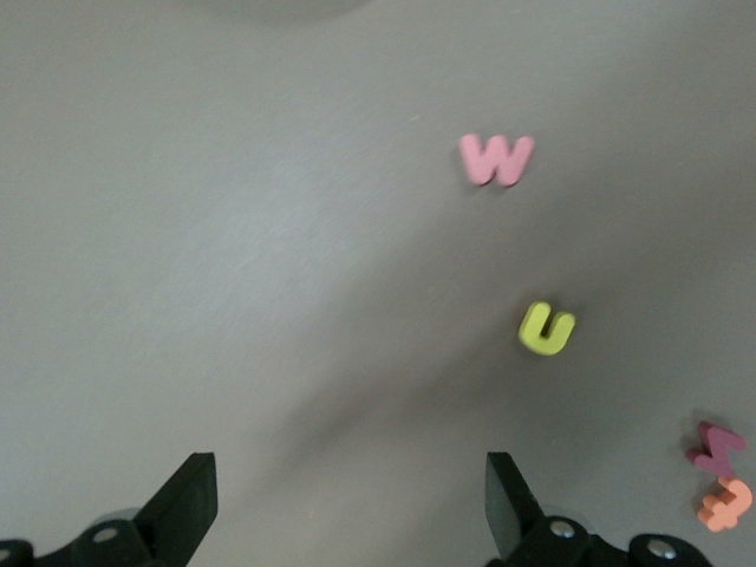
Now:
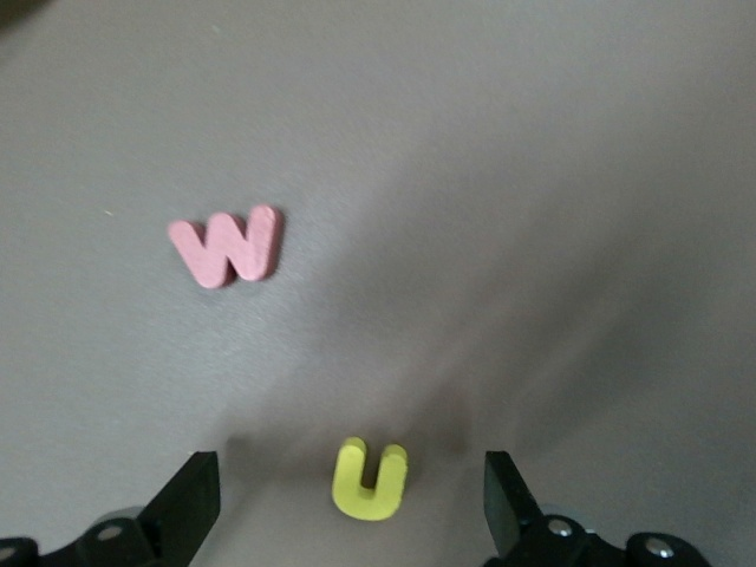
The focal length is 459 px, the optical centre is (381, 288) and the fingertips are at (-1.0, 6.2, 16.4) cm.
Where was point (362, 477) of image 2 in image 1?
[543, 326]
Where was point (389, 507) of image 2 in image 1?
[557, 347]
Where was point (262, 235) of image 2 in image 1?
[522, 156]
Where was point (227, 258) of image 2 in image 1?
[495, 166]
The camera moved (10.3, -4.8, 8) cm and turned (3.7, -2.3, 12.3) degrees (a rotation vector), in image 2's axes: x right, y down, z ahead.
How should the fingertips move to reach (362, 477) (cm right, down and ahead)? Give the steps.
Match in image 1: (543, 326)
Lens distortion: small
Without the rotation = (543, 326) rotated by (-3.7, 2.3, -12.3) degrees = (572, 318)
Disparity in x = 572 - 362 = 210 px
Pixels from centre = 572 - 381 = 191 px
Depth = (focal length * move right - pixels from centre * move ahead) / disparity = (459 * 10.3 - 191 * 8) / 210 = (4727.7 - 1528) / 210 = 3199.7 / 210 = 15.2 cm
Right of the camera = (x - centre x) * depth / focal length = (362 - 381) * 15.2 / 459 = -0.6 cm
Down from the camera = (y - centre y) * depth / focal length = (477 - 288) * 15.2 / 459 = 6.3 cm
From the fingertips = (right, down, depth) - fingertips = (-0.6, 6.3, 15.2) - (-1.0, 6.2, 16.4) = (0.4, 0.1, -1.2) cm
Would the fingertips close on that exact spot? yes
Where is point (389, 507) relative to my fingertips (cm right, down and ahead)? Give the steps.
Match in image 1: (557, 347)
Lens distortion: small
Without the rotation = (557, 347) rotated by (-3.7, 2.3, -12.3) degrees = (592, 336)
Disparity in x = 592 - 389 = 203 px
Pixels from centre = 592 - 381 = 211 px
Depth = (focal length * move right - pixels from centre * move ahead) / disparity = (459 * 10.3 - 211 * 8) / 203 = (4727.7 - 1688) / 203 = 3039.7 / 203 = 15.0 cm
Right of the camera = (x - centre x) * depth / focal length = (389 - 381) * 15.0 / 459 = 0.3 cm
Down from the camera = (y - centre y) * depth / focal length = (507 - 288) * 15.0 / 459 = 7.2 cm
From the fingertips = (right, down, depth) - fingertips = (0.3, 7.2, 15.0) - (-1.0, 6.2, 16.4) = (1.3, 1.0, -1.4) cm
Would the fingertips close on that exact spot? yes
